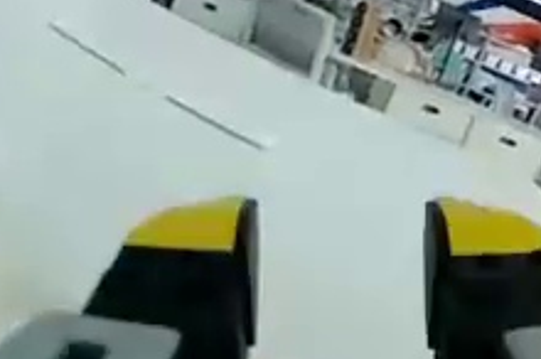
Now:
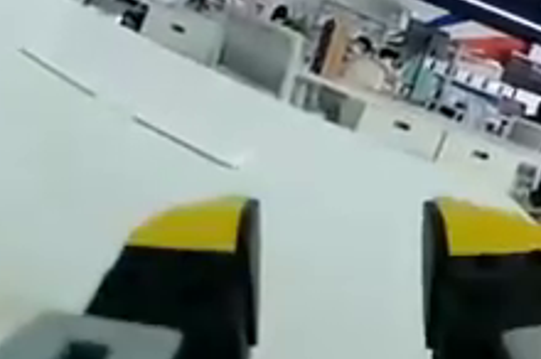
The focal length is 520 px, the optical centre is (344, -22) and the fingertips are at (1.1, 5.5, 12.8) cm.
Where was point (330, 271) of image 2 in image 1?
[341, 264]
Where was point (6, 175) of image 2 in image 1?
[31, 156]
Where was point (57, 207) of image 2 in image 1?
[82, 190]
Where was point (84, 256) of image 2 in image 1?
[95, 250]
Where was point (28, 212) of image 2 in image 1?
[51, 195]
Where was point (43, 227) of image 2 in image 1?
[66, 210]
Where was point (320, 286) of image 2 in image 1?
[330, 279]
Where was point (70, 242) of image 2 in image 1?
[90, 228]
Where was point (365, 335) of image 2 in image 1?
[373, 330]
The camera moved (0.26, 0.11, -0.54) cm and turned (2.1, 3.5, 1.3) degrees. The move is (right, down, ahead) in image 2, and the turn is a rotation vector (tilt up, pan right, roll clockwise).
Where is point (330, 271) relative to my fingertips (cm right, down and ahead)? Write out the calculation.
Same point in image 1: (341, 264)
Lens distortion: too large to triangulate
Depth ≈ 32.8 cm
Right of the camera ≈ -1.0 cm
Down from the camera ≈ 20.9 cm
Offset = (right, down, depth) - fingertips = (-1.0, 20.9, 32.8) - (1.1, 5.5, 12.8) = (-2.1, 15.4, 20.0) cm
Between the fingers? no
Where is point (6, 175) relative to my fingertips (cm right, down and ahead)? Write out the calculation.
Same point in image 1: (31, 156)
Lens distortion: too large to triangulate
Depth ≈ 24.5 cm
Right of the camera ≈ -20.2 cm
Down from the camera ≈ 11.8 cm
Offset = (right, down, depth) - fingertips = (-20.2, 11.8, 24.5) - (1.1, 5.5, 12.8) = (-21.3, 6.3, 11.7) cm
Between the fingers? no
